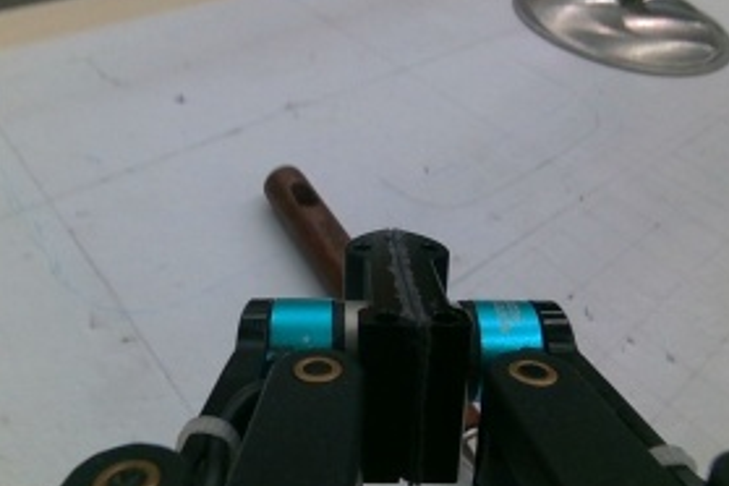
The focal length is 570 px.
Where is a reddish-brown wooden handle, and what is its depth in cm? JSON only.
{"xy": [299, 207], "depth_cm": 21.8}
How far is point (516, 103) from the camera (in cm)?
31.0
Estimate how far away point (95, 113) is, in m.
0.272
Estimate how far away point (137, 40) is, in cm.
32.3
